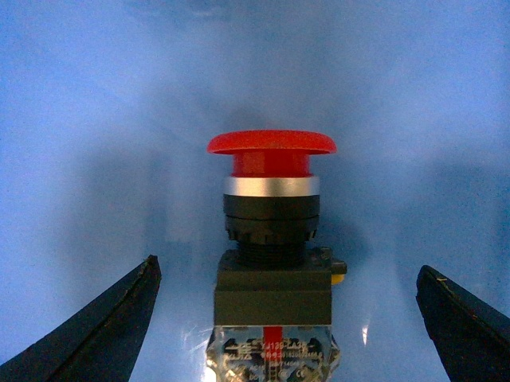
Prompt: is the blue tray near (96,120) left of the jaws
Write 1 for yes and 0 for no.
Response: 1

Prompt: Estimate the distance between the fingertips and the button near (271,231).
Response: roughly 0.014 meters

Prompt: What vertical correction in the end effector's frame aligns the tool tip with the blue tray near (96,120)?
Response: up: 0.034 meters

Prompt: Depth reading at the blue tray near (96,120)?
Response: roughly 0.120 meters

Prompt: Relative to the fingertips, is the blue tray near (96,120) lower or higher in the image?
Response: higher

